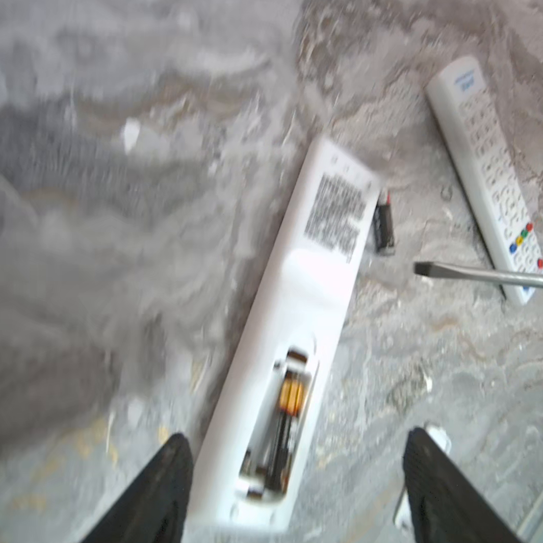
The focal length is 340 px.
**Question:** Cropping away the half of the image with the white remote control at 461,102, which half would be kept, right or left?
A: left B: right
**Answer:** A

**Question:** Taking x to grow rightward, would the offset dx = x_object - x_centre for the white remote control be negative or positive?
A: positive B: negative
**Answer:** A

**Question:** Reading the photo row by row from the top, which of the white remote control or the battery at 383,209 would you reach first?
A: the white remote control B: the battery
**Answer:** A

